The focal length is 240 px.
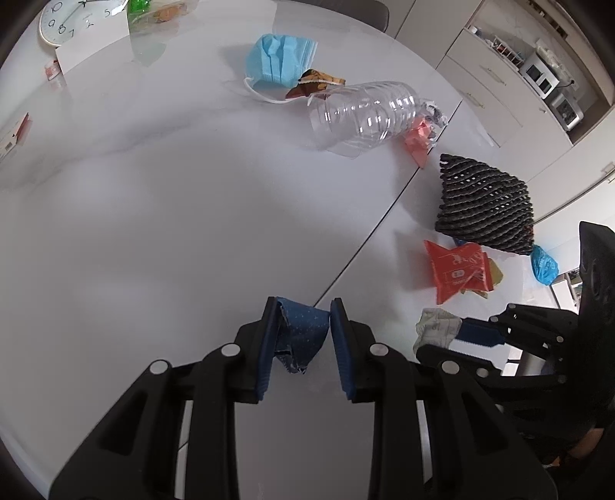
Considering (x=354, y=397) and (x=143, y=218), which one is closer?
(x=354, y=397)

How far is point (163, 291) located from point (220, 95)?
20.2 cm

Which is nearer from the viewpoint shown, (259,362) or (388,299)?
(259,362)

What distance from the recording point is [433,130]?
221 mm

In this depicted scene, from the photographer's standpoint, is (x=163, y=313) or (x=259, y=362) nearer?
(x=259, y=362)

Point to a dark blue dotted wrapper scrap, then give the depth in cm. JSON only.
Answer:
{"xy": [302, 332], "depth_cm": 10.8}

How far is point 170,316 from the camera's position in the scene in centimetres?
12.6

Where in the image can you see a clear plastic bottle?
[361,112]

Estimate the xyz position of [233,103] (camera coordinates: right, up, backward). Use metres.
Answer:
(-0.071, 0.149, -0.198)

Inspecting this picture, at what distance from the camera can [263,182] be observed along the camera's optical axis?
17.2 cm

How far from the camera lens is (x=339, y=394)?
5.23 inches

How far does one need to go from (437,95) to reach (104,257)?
545 millimetres

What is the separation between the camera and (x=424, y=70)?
0.376m

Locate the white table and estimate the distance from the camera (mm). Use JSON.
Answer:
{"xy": [153, 200], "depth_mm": 148}

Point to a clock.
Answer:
(73,15)

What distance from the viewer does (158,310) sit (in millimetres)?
126

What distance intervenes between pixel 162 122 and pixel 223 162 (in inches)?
3.58

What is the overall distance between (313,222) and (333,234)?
0.016m

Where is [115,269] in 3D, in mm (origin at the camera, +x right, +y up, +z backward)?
(-130, -13, -125)

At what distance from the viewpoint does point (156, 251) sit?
0.137 m

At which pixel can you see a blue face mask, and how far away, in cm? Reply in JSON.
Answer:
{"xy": [280, 57], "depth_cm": 20.6}

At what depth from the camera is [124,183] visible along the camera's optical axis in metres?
0.146
